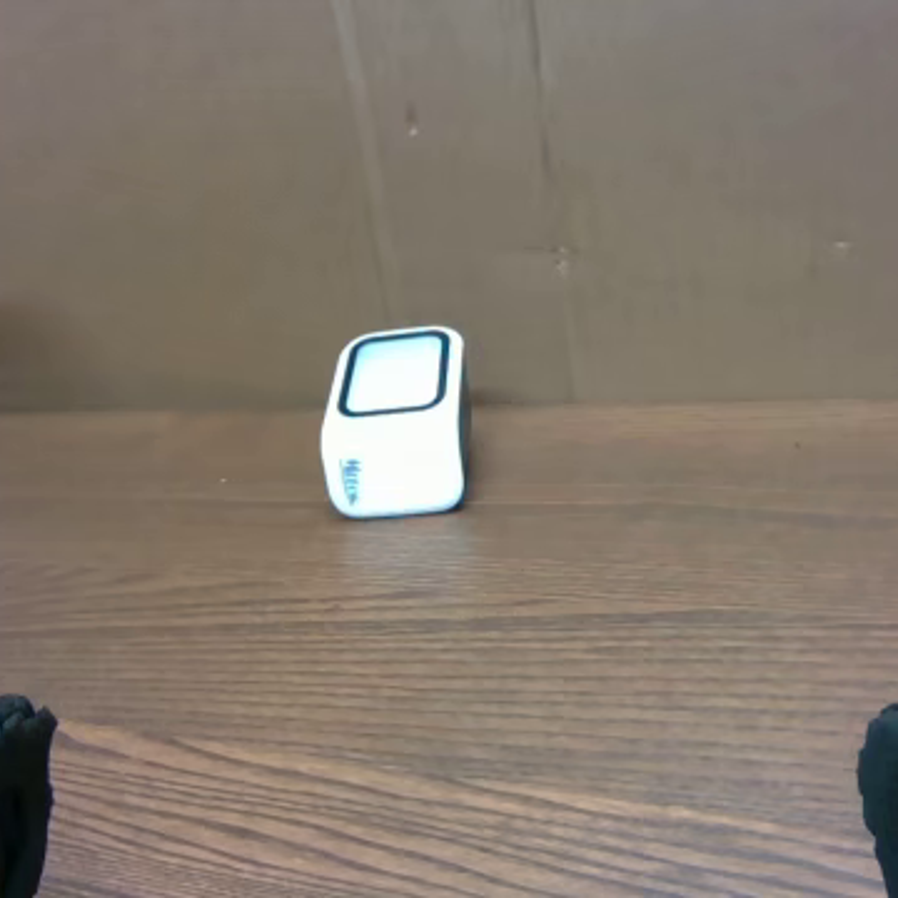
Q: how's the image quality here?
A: Soft and a bit blurry
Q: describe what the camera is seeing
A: A small white device with rounded corners and a dark-framed square window sits on a wood-grain surface against a plain brown backdrop, with dark gripper tips at the lower edges.
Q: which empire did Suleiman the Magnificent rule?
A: The Ottoman Empire
Q: Tell me whether the jaws would still fall short of the scanner at pixel (x=397, y=427) once pushed 70 cm along their axis. Write 1 for yes and 0 for no.
A: 0
Q: The scanner at pixel (x=397, y=427), relative to the gripper: left side or right side?
A: To line up with the scanner at pixel (x=397, y=427), the gripper must shift left.
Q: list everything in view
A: A white rounded device, a wood-grain surface, a brown backdrop and two dark gripper tips.
